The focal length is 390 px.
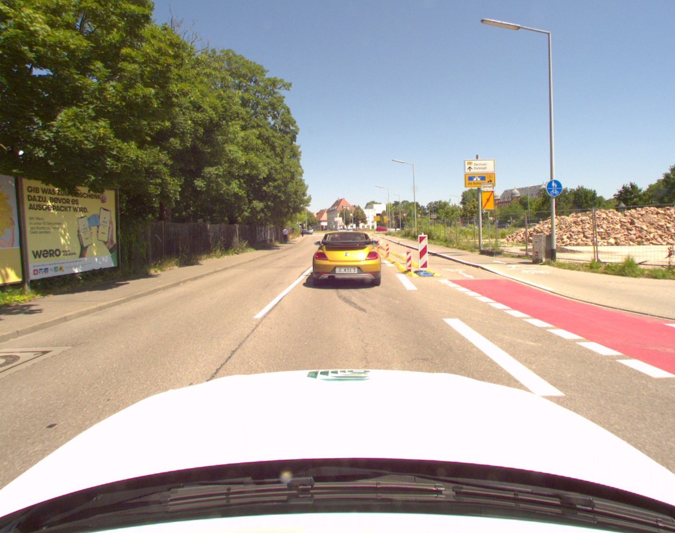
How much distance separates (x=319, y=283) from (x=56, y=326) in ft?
17.5

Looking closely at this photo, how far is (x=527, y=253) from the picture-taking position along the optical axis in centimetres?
1676

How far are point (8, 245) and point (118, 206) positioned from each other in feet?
14.1

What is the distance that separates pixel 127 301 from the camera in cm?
922

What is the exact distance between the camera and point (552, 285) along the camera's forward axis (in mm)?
10180

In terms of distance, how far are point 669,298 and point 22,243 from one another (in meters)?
14.7

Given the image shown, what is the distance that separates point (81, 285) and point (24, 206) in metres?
2.63

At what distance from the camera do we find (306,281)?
11.4m

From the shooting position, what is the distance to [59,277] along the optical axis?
10.8 metres

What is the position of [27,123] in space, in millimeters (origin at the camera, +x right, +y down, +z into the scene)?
(-6761, -3085, 8068)

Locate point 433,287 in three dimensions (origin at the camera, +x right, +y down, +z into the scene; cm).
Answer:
(247, 50, 1010)

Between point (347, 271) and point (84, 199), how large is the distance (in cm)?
860

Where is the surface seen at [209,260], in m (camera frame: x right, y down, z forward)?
(-6.55, -0.37, 19.86)

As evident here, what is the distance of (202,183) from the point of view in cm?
1537

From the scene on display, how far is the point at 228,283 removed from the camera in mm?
11891

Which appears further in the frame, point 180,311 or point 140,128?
point 140,128

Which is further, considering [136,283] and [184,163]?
[184,163]

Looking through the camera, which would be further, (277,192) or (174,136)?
(277,192)

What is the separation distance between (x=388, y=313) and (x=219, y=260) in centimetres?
1528

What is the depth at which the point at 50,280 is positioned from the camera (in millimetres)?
10362

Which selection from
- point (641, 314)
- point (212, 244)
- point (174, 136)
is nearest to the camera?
point (641, 314)

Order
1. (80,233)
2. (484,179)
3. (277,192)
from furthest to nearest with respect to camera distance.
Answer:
(277,192) → (484,179) → (80,233)

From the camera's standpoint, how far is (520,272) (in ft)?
41.5
